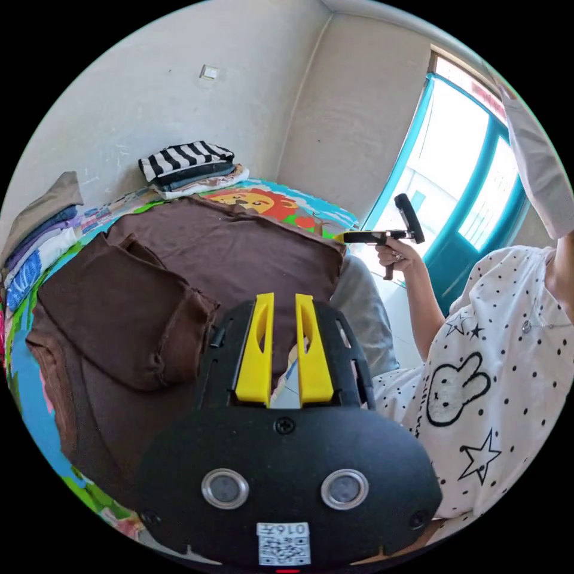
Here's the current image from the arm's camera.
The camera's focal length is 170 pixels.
1. I'd like the distance from the camera to pixel (x=418, y=206). Measure in millimetres. No need to be exact. Just the number.
1479
2. Would pixel (x=271, y=192) be farther from the viewpoint than pixel (x=156, y=342)? Yes or no?
yes
3. I'd like the distance from the camera to pixel (x=418, y=195). Measure in millimetres. No need to be exact. Just the number.
1400
4. Work out how far pixel (x=249, y=164) is from the camera's viewpoint. Measure in millimetres. No need to be exact. Just the number.
1424
